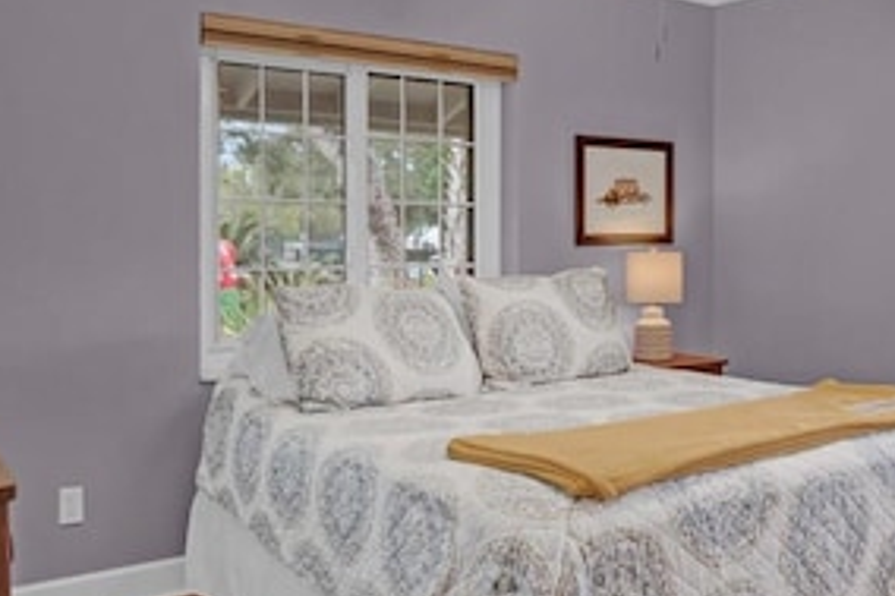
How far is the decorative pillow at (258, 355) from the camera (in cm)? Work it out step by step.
Opposite edges: (264, 309), (288, 404)
Real span ~ 30.1 cm
Apparent span = sqrt((288 - 264)**2 + (404 - 309)**2) = 98 px
Focal length ~ 980 px
Distance = focal length * real span / apparent span = 980 * 30.1 / 98 = 301.0 cm
